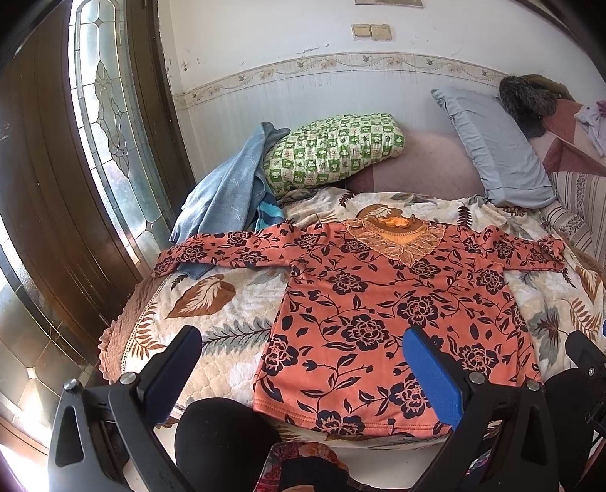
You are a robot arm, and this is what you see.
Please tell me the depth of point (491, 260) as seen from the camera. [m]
Depth: 0.441 m.
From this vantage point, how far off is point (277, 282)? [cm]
Looks like 49.1 cm.
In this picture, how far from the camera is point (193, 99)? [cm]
About 103.3 cm from the camera.
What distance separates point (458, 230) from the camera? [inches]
22.1 in, roughly.
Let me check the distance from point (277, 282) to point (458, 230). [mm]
The distance is about 512 mm.
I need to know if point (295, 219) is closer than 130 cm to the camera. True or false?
true
